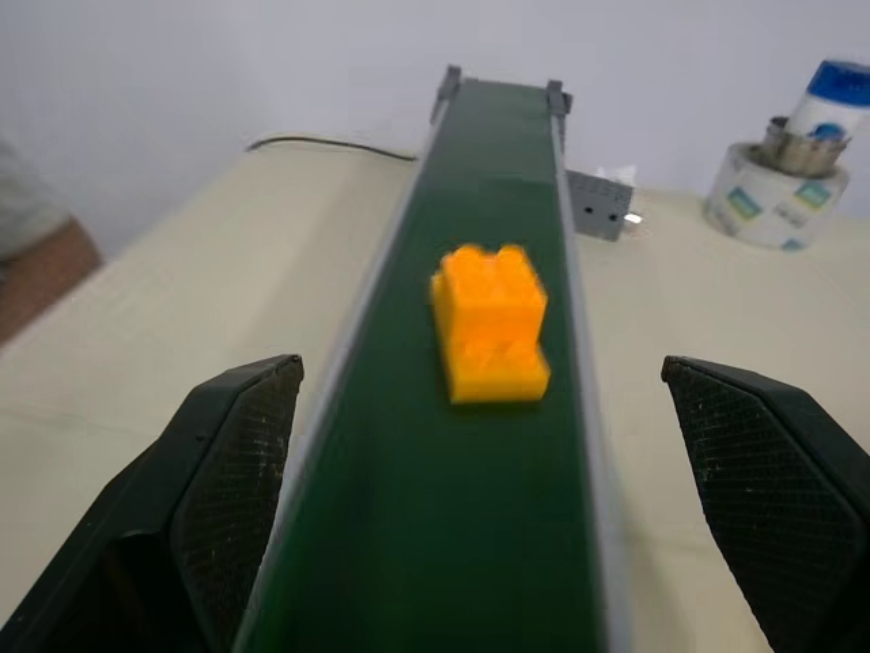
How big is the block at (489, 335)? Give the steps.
Actual span ≈ 4.8 cm
Edges: (487, 252), (492, 402)
Apparent span = √((492 − 487)² + (402 − 252)²) = 150 px
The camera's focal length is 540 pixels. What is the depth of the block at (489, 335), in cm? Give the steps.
Distance = focal length × actual span / apparent span = 540 × 4.8 / 150 = 17.3 cm
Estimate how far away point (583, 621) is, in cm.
11.5
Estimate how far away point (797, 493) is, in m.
0.066
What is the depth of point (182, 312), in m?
0.324
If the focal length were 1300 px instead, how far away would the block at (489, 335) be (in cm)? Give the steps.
Distance = focal length × actual span / apparent span = 1300 × 4.8 / 150 = 41.6 cm
